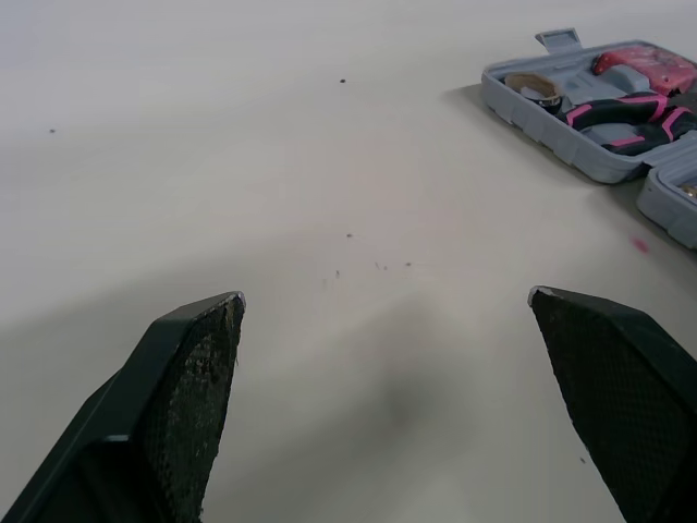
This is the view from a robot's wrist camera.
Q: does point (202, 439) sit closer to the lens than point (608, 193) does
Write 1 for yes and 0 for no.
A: 1
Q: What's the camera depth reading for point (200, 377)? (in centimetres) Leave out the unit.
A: 7.4
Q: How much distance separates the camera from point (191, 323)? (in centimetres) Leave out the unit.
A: 7.3
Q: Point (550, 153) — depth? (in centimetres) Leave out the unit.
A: 26.0
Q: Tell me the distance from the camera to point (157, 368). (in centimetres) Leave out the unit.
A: 6.3
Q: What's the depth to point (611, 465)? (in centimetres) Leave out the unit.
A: 7.4
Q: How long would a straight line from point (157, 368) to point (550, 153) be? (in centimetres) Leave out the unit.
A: 26.1
